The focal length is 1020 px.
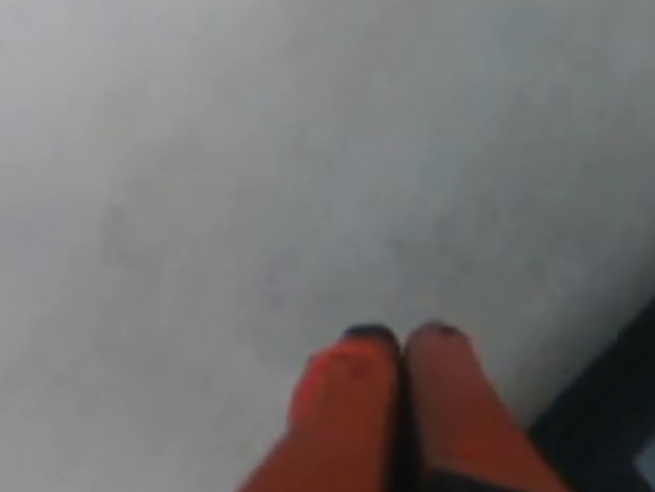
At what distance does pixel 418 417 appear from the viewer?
0.098 metres

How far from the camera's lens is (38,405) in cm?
14.8

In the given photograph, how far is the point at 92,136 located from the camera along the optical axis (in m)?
0.156

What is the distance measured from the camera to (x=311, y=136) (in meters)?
0.164

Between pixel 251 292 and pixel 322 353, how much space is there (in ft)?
0.047

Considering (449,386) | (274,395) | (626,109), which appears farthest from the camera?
(626,109)

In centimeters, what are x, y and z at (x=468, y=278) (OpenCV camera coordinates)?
(2.3, 0.5, 16.5)

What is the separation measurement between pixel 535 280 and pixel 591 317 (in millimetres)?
11

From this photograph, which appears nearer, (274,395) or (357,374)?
(357,374)

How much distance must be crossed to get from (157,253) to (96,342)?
0.049 feet

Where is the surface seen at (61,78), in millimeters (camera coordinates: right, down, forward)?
(-40, -25, 157)

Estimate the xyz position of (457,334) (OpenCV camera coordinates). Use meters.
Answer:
(0.015, 0.010, 0.116)

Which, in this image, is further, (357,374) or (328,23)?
(328,23)

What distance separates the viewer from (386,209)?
0.538ft

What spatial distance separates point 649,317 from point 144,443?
7.6cm

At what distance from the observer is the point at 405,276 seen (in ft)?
0.535

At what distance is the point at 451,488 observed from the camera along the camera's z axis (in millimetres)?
85

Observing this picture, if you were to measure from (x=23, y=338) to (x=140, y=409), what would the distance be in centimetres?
1.9

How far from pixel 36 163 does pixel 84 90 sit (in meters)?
0.013

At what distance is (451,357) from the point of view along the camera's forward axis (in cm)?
10.8

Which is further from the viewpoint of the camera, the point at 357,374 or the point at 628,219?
the point at 628,219

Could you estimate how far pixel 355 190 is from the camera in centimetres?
16.4

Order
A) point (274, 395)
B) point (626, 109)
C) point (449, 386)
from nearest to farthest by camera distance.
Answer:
point (449, 386), point (274, 395), point (626, 109)
